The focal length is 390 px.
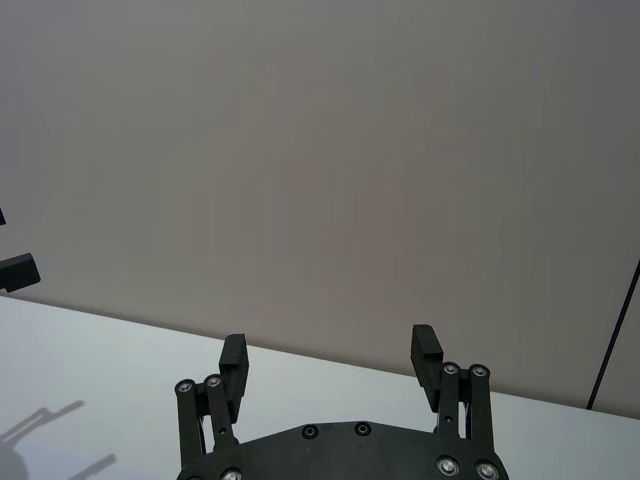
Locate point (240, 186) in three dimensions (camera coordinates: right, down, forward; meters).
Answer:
(-0.089, -0.058, 0.427)

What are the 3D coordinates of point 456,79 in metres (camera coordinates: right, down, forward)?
(0.117, -0.140, 0.340)

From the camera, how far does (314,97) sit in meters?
0.375

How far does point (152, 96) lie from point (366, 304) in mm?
323

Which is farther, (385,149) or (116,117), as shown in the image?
(116,117)

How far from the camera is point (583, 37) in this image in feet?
0.998

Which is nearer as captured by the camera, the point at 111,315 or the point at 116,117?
the point at 116,117

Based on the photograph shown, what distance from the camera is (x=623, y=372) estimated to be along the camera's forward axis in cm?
39.9

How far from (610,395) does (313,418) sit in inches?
12.41

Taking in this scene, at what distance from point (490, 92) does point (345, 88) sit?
0.418 ft

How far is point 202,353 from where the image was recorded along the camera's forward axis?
472 millimetres

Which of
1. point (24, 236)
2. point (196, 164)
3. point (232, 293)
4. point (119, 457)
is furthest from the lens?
point (24, 236)

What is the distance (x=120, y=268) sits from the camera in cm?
51.3

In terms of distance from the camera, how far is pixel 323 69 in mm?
364

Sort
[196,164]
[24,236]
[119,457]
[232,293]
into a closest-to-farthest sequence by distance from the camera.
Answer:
[119,457] → [196,164] → [232,293] → [24,236]

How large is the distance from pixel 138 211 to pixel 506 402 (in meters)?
0.474

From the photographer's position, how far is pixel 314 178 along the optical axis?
0.404m

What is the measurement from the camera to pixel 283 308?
18.53 inches

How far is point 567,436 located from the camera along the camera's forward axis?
385mm

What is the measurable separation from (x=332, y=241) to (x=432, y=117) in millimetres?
159

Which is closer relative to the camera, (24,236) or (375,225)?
(375,225)

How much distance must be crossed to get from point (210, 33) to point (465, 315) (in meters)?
0.385

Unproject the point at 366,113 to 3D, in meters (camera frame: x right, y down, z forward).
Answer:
(0.042, -0.119, 0.368)
